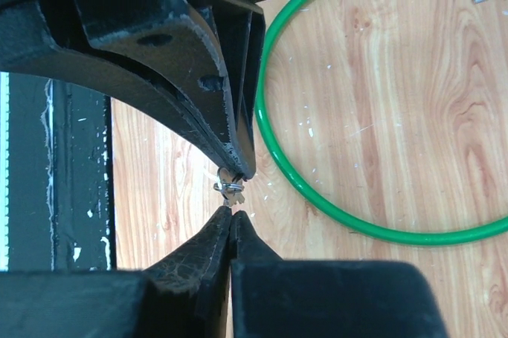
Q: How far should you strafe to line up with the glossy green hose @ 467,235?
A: Just about 203 mm right.
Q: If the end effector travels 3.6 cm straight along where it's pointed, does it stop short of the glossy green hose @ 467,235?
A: Yep.
